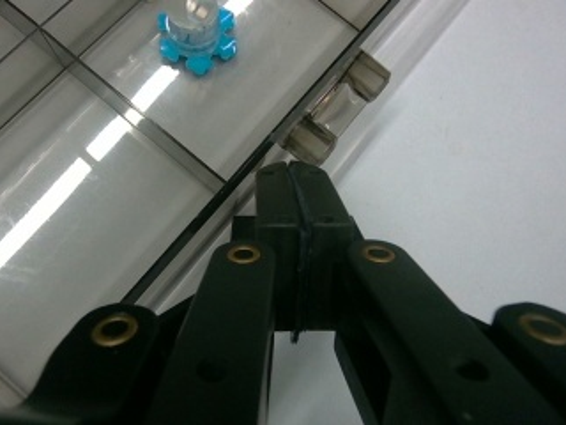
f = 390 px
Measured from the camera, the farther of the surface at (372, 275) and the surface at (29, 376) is the surface at (29, 376).
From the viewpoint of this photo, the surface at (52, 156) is 109mm away.
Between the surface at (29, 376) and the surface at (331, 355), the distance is 81mm.
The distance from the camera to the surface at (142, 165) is 112mm.
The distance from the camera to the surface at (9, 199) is 105mm.
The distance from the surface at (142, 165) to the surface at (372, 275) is 76mm.
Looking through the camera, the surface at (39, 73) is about 114mm away.
